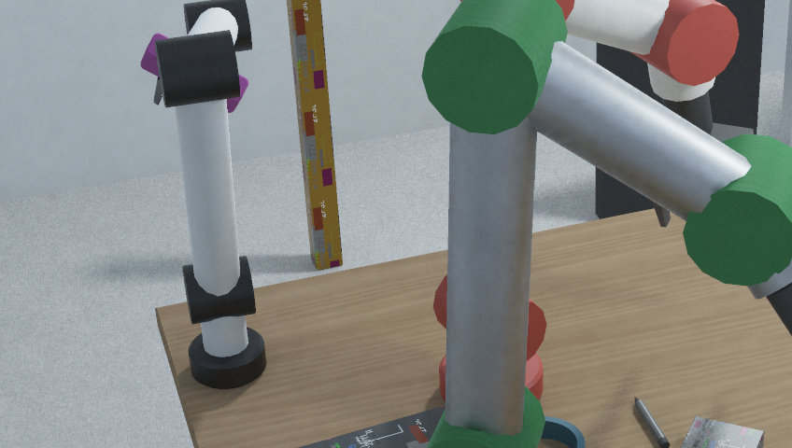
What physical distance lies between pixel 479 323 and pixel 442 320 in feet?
1.354

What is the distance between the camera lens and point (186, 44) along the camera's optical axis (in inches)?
63.19

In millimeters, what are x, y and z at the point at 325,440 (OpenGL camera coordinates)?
(-76, -232, -1794)

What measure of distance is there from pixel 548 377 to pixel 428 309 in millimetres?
203

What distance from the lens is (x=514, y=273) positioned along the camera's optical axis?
1.419m

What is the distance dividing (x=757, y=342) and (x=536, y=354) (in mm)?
267

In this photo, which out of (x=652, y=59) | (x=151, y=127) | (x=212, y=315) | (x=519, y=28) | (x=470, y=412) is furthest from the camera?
(x=151, y=127)

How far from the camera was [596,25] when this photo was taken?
1668 millimetres

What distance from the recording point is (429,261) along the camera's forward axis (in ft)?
6.997

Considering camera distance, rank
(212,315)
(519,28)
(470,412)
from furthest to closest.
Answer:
(212,315) > (470,412) > (519,28)

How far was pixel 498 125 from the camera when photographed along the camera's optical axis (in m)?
1.317

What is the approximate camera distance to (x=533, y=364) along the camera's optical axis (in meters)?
1.869

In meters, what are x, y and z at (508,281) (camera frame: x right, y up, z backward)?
(0.096, -0.049, -1.420)

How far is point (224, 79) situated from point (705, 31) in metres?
0.488

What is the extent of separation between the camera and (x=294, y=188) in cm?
417.2

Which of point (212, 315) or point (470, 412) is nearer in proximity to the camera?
point (470, 412)

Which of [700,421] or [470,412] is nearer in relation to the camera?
[470,412]

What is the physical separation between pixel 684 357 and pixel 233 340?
519mm

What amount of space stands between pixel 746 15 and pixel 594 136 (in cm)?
253.8

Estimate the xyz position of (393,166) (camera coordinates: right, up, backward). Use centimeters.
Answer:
(-0.6, 14.6, -424.0)

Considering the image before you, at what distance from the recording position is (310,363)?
195.5 centimetres

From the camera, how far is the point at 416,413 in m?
1.825

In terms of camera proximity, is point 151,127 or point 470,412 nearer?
point 470,412
